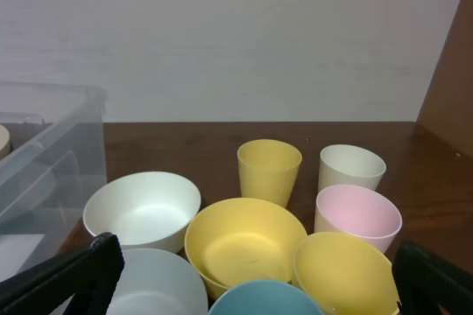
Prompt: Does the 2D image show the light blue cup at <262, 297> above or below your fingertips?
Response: The light blue cup at <262, 297> appears below the fingertips in the 2D image.

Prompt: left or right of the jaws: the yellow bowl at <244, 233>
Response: I'd say left.

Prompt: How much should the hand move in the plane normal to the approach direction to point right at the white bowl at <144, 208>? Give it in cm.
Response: The in-plane displacement from the gripper axis to the white bowl at <144, 208> amounts to 14 cm left and 14 cm down.

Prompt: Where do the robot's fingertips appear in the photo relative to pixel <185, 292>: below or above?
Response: The robot's fingertips appear above pixel <185, 292> in the photo.

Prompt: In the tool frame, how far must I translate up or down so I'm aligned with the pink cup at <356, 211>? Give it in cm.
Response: The gripper's vertical error to the pink cup at <356, 211>, expressed in its own frame, is 11 cm down.

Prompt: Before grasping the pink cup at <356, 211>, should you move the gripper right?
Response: yes

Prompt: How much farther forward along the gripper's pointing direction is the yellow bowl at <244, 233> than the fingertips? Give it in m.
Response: 0.19 m from the fingertips.

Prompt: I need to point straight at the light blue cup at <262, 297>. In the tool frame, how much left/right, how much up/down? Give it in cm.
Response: The alignment correction needed for the light blue cup at <262, 297> in gripper coordinates is 1 cm right and 10 cm down.

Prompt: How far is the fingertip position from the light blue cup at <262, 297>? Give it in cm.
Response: The fingertips are 12 cm from the light blue cup at <262, 297>.

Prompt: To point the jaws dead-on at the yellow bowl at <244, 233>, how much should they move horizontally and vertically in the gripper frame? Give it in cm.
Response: To center the yellow bowl at <244, 233> on the tool axis, the gripper moves 1 cm left and 15 cm down.

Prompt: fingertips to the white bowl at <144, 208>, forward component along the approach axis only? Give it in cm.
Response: About 22 cm, forward only.

